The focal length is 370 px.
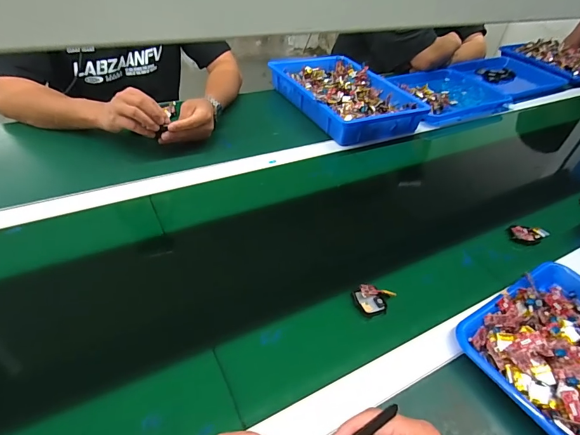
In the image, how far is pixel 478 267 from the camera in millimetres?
544

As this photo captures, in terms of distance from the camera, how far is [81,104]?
0.682 metres

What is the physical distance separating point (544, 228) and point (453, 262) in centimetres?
19.6

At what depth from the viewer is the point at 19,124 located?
0.745 m

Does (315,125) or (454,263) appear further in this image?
(315,125)

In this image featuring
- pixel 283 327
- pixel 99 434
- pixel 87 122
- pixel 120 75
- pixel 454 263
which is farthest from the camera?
pixel 120 75

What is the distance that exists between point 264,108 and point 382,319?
0.601m

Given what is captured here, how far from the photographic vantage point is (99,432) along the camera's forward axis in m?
0.349

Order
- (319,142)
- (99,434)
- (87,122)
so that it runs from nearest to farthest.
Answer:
(99,434) → (87,122) → (319,142)

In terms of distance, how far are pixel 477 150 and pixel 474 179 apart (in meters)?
0.146

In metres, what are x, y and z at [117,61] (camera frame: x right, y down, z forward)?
(-0.405, -0.366, 0.858)

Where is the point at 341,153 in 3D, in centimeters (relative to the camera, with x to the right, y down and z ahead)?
(11.0, -13.5, 77.8)

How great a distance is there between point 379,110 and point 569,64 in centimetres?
84.0

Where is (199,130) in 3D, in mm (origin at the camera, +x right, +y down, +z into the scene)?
(-170, -164, 688)

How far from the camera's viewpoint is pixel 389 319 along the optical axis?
1.547 ft

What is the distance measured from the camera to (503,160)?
1.638m

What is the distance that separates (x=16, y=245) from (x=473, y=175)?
179.2 centimetres

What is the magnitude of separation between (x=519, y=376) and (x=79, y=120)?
2.582ft

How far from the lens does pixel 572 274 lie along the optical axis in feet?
1.699

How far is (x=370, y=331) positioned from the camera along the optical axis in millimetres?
460

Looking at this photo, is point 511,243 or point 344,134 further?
point 344,134

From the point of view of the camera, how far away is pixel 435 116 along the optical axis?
89.4cm

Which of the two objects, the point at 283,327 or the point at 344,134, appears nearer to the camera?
the point at 283,327
